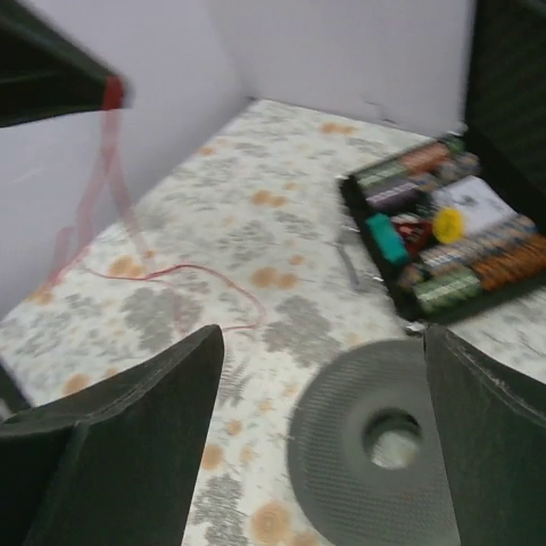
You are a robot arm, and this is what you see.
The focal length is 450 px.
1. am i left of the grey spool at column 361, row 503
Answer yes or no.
yes
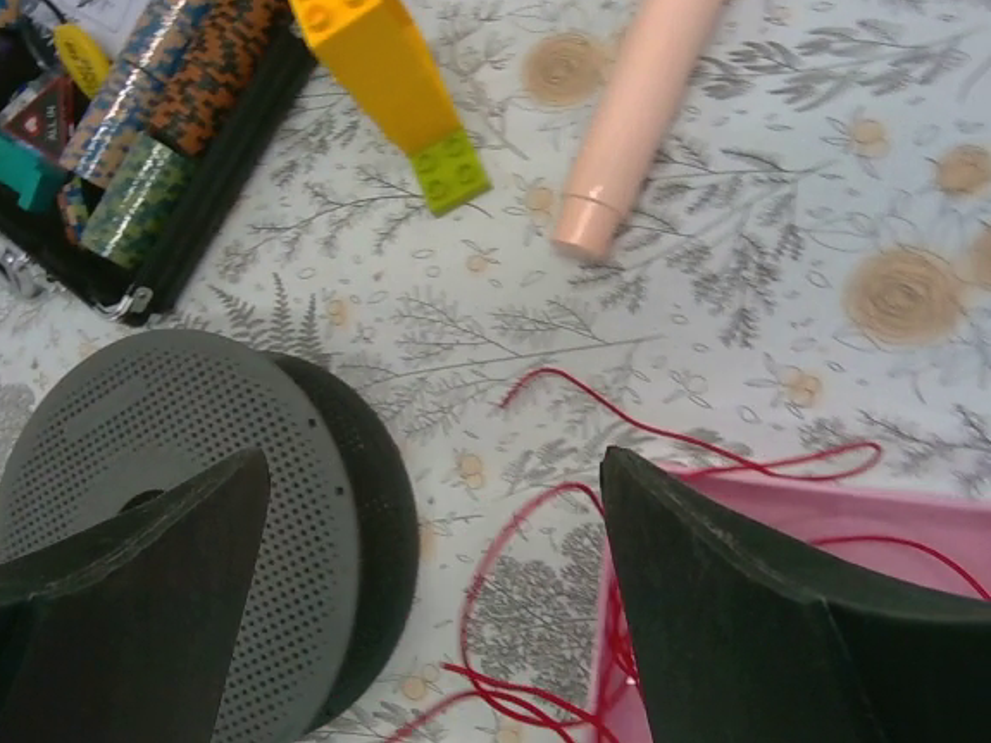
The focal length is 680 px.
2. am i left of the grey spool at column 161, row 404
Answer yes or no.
no
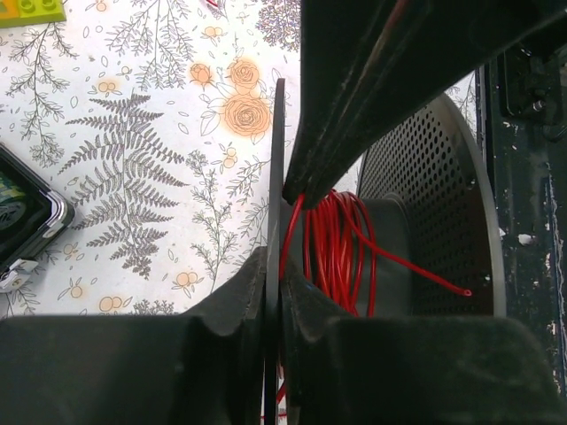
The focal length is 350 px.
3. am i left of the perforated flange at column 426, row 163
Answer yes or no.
yes
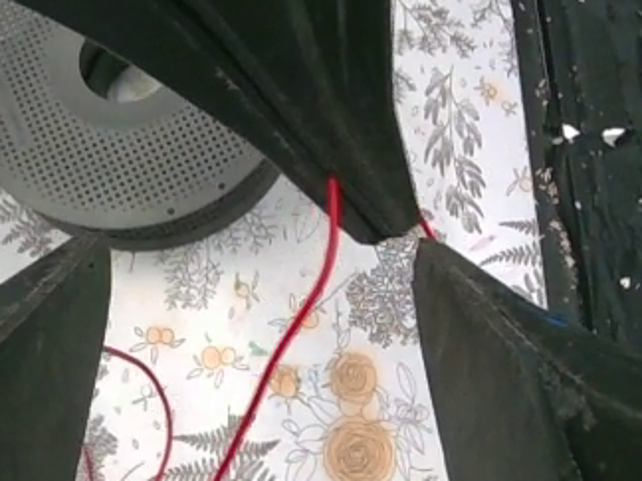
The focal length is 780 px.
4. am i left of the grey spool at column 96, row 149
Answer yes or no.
no
